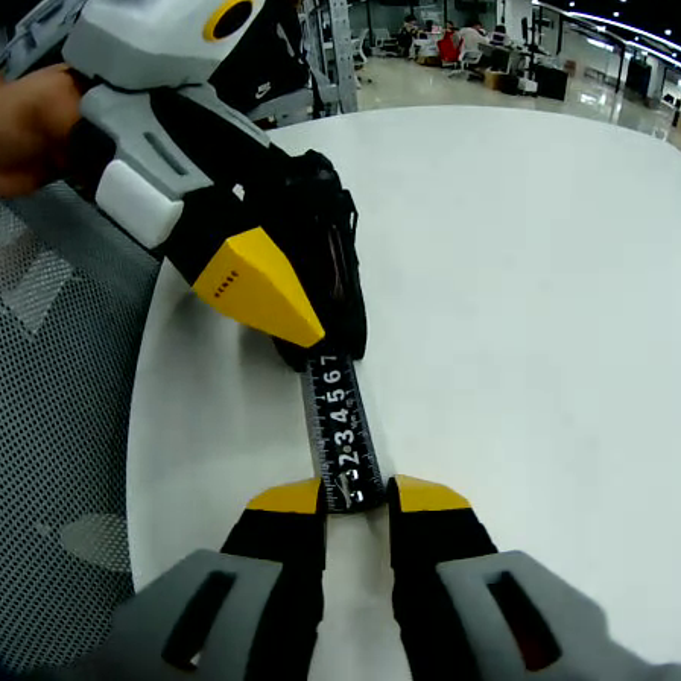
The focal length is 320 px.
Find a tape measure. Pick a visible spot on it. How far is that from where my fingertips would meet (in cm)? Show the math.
Where the fingertips would meet: pixel (368, 474), depth ≈ 12.5 cm
Tape measure: pixel (341, 438), depth ≈ 12.2 cm
Forward = object depth − fingertip depth = 12.2 − 12.5 = -0.3 cm
Right of the fingertips ≈ -1.1 cm
Down from the fingertips ≈ -1.8 cm
Total distance = √(forward² + right² + down²) = √((-0.3)² + (-1.1)² + (-1.8)²) = 2.1 cm
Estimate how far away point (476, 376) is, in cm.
14.8
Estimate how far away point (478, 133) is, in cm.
33.9
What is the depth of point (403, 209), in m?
0.235
